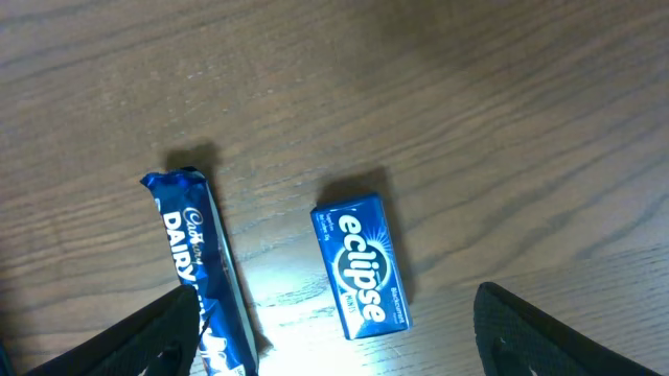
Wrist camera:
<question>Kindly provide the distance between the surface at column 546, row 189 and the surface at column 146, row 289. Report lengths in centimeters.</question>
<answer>Approx. 25.6 cm</answer>
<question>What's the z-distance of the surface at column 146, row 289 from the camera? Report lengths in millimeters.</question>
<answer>Approx. 225 mm</answer>
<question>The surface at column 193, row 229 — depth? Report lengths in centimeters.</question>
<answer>Approx. 19.2 cm</answer>
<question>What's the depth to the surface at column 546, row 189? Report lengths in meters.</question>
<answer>Approx. 0.190 m</answer>
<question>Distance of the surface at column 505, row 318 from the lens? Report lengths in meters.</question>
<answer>Approx. 0.078 m</answer>
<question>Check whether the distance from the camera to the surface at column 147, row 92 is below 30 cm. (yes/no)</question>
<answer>Yes</answer>
